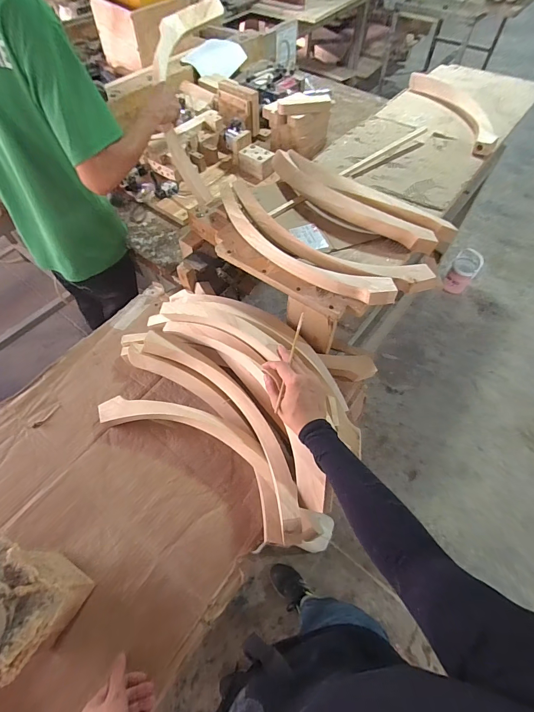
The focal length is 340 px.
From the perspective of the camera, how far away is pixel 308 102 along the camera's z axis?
1.103 meters

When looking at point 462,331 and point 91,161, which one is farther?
point 462,331

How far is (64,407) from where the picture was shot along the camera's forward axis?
76.0 centimetres

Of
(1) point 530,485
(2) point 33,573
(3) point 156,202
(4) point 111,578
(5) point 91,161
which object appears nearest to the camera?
(2) point 33,573

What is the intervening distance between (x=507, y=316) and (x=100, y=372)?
2.098 m

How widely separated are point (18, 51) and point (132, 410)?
660mm

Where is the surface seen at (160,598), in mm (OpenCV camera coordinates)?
(-180, 411, 576)

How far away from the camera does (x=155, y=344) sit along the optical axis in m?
0.727

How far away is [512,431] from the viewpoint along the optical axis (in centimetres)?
156.3

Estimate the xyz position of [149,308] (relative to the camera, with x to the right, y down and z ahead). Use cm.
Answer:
(-31.1, -12.7, 90.1)

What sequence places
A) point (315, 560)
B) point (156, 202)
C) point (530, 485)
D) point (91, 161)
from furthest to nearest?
point (530, 485) → point (315, 560) → point (156, 202) → point (91, 161)

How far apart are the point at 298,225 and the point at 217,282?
0.249 metres

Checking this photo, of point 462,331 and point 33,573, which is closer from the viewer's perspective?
point 33,573

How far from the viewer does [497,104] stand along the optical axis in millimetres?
1146

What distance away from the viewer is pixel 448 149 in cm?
98.6

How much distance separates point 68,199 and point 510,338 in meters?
2.091

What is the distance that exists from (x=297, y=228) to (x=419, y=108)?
0.745 metres

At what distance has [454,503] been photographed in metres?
1.362

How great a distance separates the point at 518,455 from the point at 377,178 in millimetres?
1342

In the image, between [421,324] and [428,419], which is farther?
[421,324]

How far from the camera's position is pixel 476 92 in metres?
1.191

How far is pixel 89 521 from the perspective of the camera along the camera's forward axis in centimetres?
63.5

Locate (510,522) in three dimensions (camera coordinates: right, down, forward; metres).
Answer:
(0.942, 0.642, 1.313)
